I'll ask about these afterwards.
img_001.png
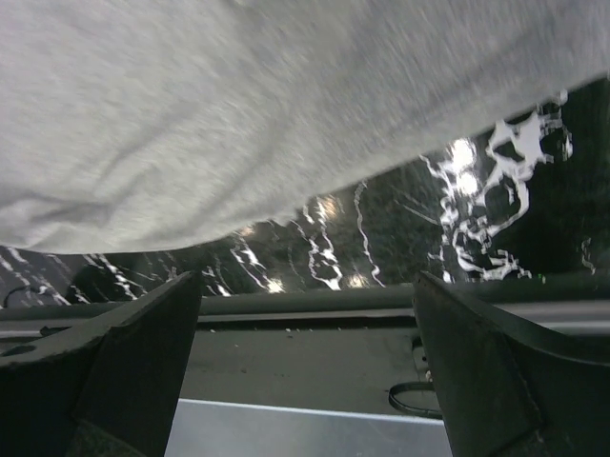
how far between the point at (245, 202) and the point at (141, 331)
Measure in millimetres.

178

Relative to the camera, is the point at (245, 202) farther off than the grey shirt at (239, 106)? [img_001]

yes

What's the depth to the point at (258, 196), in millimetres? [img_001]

263

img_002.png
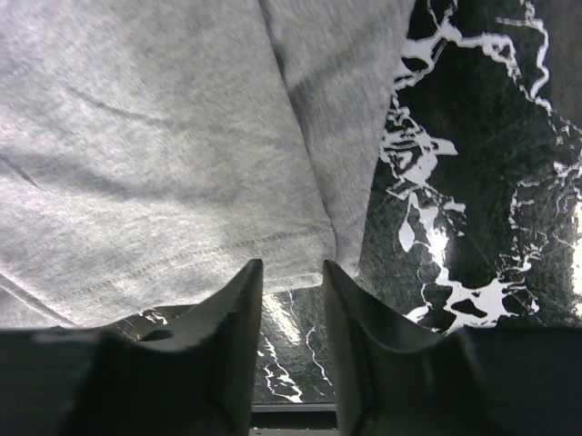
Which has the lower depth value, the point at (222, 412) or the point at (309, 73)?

point at (222, 412)

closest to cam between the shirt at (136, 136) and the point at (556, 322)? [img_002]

shirt at (136, 136)

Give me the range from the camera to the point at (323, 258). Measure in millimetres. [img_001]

280

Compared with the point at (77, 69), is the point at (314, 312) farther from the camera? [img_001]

yes

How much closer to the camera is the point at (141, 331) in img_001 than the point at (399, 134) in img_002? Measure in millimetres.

25

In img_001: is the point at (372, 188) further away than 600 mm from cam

no

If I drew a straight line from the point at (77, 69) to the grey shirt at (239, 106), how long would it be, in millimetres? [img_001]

118

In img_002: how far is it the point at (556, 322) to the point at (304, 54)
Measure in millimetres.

166

